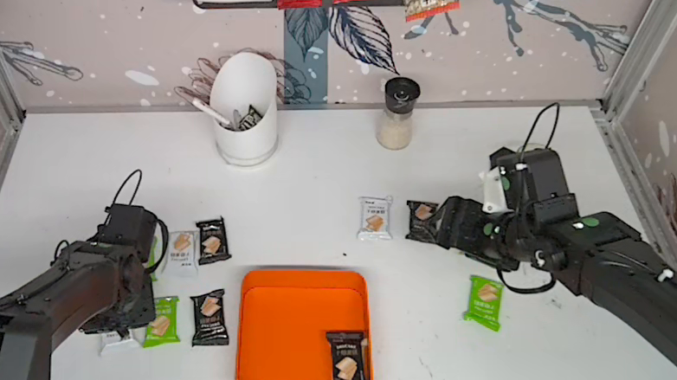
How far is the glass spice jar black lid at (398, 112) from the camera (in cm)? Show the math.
Physical size ~ 13.5 cm
Endpoints: (391, 149), (404, 76)
Apparent size = sqrt((404 - 391)**2 + (149 - 76)**2) = 74 px
Focal length ~ 630 px
Depth = focal length * physical size / apparent size = 630 * 13.5 / 74 = 114.9 cm
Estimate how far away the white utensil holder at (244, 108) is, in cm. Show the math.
Physical size ~ 19.6 cm
Endpoints: (244, 52), (244, 164)
Apparent size = 164 - 52 = 112 px
Depth = focal length * physical size / apparent size = 630 * 19.6 / 112 = 110.2 cm
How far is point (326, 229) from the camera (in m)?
1.03
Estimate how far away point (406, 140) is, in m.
1.16
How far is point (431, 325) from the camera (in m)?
0.93
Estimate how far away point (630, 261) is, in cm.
57.3
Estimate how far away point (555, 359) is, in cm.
89.6
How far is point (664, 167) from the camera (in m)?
1.13
